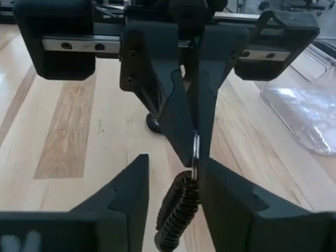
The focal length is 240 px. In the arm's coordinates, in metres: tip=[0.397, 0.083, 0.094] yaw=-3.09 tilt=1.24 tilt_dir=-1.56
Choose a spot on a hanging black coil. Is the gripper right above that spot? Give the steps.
Hanging black coil: pixel (178, 203)
Spot straight below the gripper: (168, 188)
Gap right in the picture ≈ 0.005 m
Gap up in the picture ≈ -0.007 m
Picture right, in the arm's axes = (cos(yaw), sin(yaw)) = (cos(-3.09), sin(-3.09)) = (-0.999, -0.052)
Picture up, in the arm's axes = (-sin(yaw), cos(yaw)) = (0.052, -0.999)
Move = gap right × picture right + gap up × picture up = 0.005 × (-0.999, -0.052) + (-0.007) × (0.052, -0.999) = (-0.005, 0.007) m
New position = tip + move = (0.397, 0.083) + (-0.005, 0.007) = (0.392, 0.090) m
Length of the move = √((-0.005)² + 0.007²) = 0.009 m
Lined up (within 0.02 m)? 0.009 < 0.02, so yes
